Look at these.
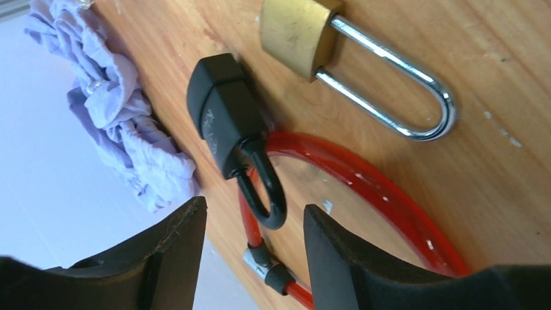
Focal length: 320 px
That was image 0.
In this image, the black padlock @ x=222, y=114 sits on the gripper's left.
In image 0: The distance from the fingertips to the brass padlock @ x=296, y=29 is 7.8 cm.
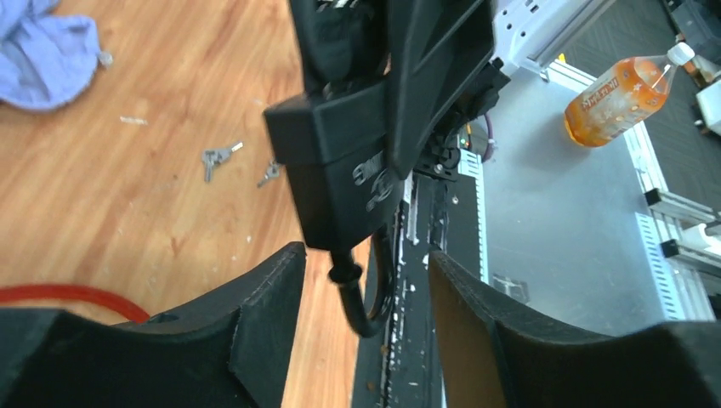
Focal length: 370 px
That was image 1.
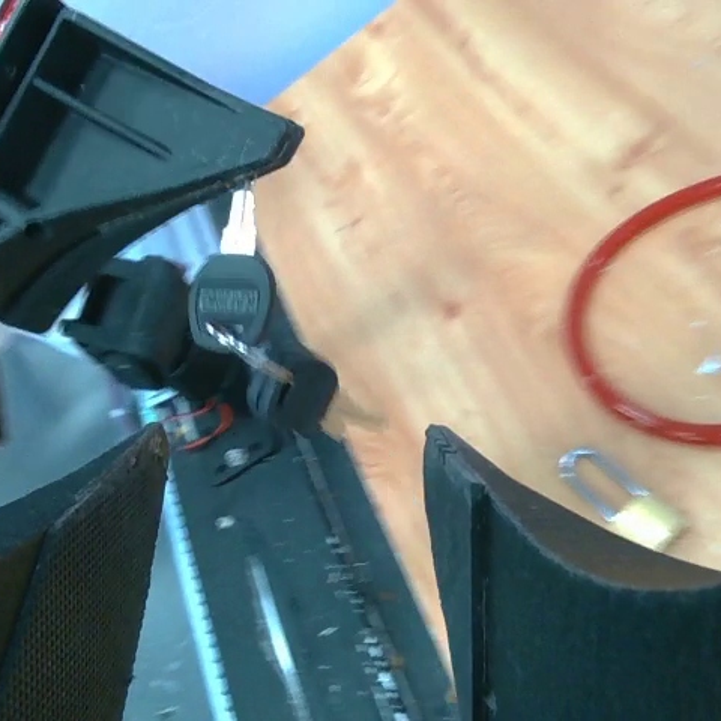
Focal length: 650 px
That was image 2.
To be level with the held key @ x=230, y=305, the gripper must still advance 4.8 cm.
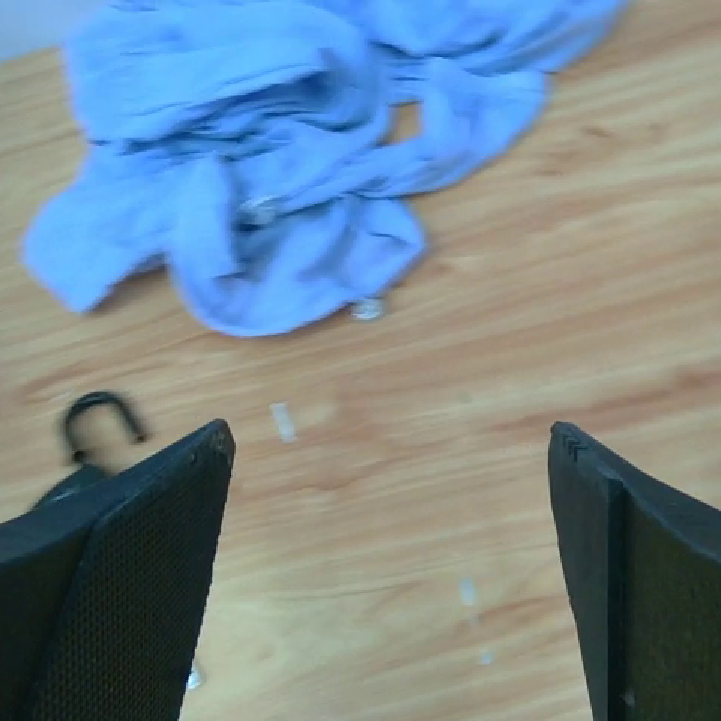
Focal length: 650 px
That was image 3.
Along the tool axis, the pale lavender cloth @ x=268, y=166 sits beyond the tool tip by 27.1 cm.
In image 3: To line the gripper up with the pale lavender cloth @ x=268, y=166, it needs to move 8.9 cm to the left.
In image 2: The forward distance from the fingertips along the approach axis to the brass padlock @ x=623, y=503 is 9.7 cm.
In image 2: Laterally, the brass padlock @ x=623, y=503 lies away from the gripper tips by 18.1 cm to the right.
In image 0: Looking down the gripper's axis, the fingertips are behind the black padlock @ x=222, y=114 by 3.7 cm.
